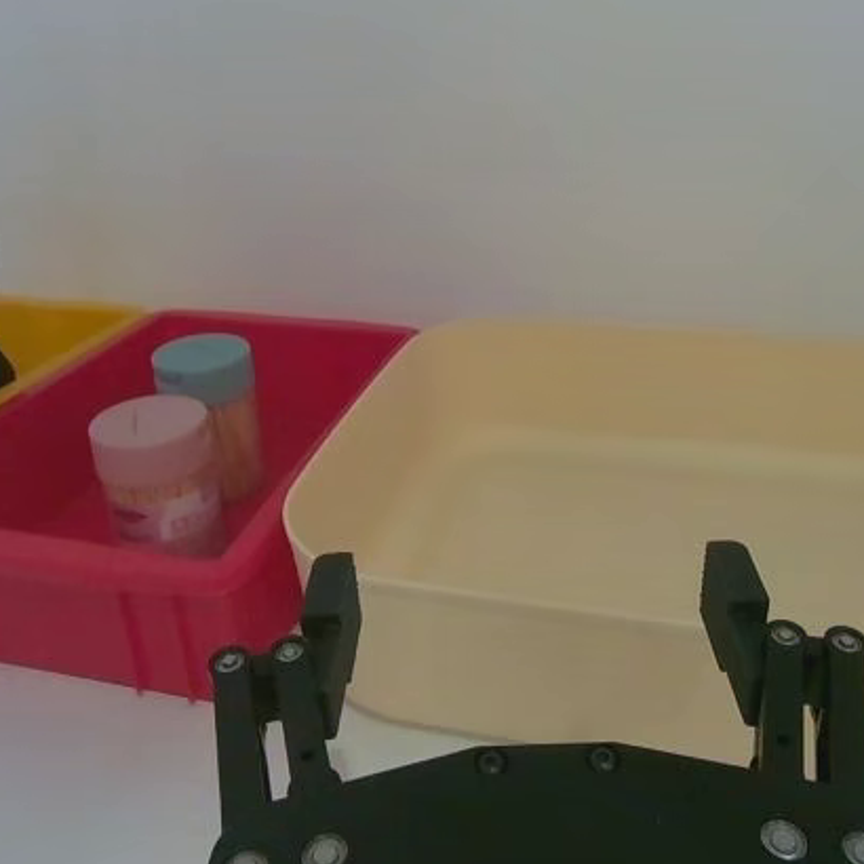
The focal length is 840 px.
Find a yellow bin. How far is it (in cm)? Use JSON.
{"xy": [43, 334], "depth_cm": 54.2}
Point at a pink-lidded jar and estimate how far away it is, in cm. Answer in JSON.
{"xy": [156, 464], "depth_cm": 35.0}
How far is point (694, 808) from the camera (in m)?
0.105
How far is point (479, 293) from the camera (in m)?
0.543
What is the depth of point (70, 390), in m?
0.447
